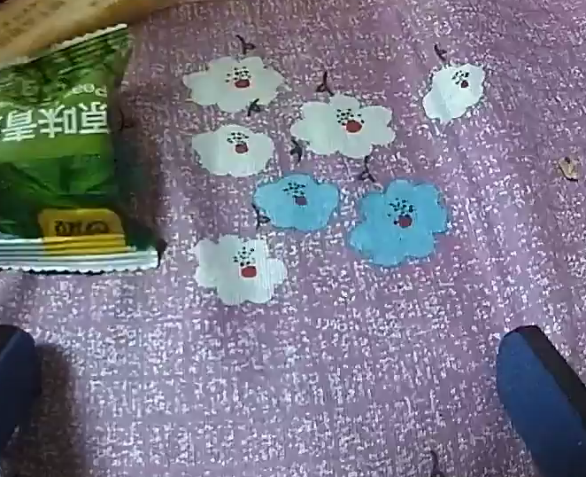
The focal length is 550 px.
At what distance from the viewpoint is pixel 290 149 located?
0.140 m

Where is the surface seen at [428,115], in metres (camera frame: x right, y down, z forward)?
(0.038, -0.033, 0.145)

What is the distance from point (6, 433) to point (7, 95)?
2.96 inches

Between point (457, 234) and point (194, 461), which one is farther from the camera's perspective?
point (457, 234)

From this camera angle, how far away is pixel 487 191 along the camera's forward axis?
0.134 m

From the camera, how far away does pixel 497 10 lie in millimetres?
167

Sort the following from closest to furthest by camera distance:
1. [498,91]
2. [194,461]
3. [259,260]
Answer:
[194,461] < [259,260] < [498,91]

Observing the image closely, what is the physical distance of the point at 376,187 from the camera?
134 mm

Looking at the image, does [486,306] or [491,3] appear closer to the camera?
[486,306]

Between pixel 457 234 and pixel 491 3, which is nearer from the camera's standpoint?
pixel 457 234

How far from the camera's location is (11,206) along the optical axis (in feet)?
0.360

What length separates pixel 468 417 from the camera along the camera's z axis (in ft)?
0.350

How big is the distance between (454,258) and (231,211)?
0.054 meters

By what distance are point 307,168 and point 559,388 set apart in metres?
0.080

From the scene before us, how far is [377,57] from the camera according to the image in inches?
6.17

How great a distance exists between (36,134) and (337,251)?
0.237ft

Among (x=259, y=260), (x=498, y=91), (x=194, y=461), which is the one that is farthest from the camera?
(x=498, y=91)

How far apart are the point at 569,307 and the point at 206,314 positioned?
85 mm

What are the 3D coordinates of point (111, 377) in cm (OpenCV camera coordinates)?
(-3.8, 3.0, 10.8)

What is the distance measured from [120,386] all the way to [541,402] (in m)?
0.083

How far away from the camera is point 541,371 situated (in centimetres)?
9.2

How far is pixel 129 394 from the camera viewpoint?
0.351 ft

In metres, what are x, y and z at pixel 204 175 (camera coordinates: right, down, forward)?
(-0.022, -0.016, 0.135)
